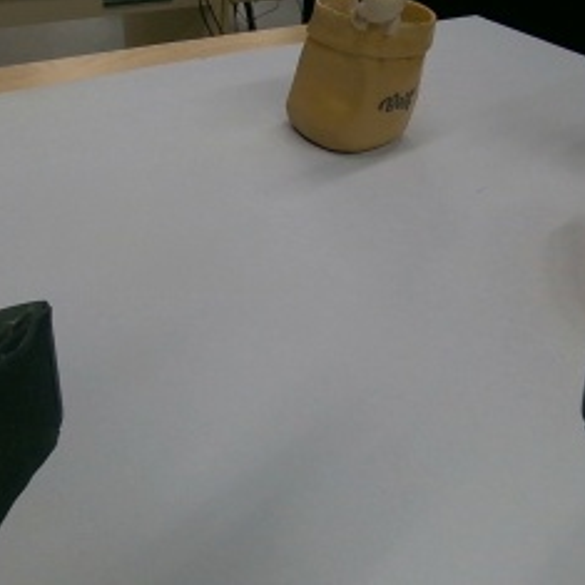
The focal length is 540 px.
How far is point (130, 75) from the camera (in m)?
0.400
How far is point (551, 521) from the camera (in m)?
0.170
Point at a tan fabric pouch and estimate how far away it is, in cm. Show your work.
Position in the image: (354, 93)
Edges: (338, 151), (371, 25)
Size in pixels = sqrt((371 - 338)^2 + (151 - 25)^2) = 130 px
Actual size: about 7.2 cm
Depth = focal length * actual size / size in pixels = 540 * 7.2 / 130 = 29.9 cm
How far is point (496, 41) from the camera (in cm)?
57.6
